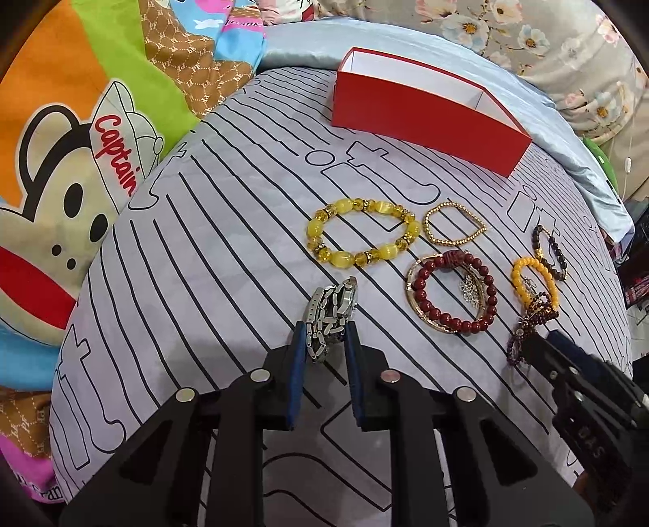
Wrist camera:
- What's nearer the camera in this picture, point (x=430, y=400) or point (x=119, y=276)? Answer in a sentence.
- Of point (x=430, y=400) and point (x=119, y=276), the one in front from the camera's view is point (x=430, y=400).
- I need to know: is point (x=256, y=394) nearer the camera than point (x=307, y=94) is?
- yes
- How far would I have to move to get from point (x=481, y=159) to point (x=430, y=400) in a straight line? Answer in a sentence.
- distance from point (x=481, y=159) to point (x=430, y=400) is roughly 27.6 cm
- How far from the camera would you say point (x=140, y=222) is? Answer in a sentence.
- The depth at point (x=140, y=222) is 15.6 cm.
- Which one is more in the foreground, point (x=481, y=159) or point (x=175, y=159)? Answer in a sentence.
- Comparing how far point (x=481, y=159) and point (x=175, y=159) are from the camera, the nearer is point (x=175, y=159).
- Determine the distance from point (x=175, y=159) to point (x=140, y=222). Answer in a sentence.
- Between point (x=175, y=159) and point (x=140, y=222), the distance is 7.6 cm.
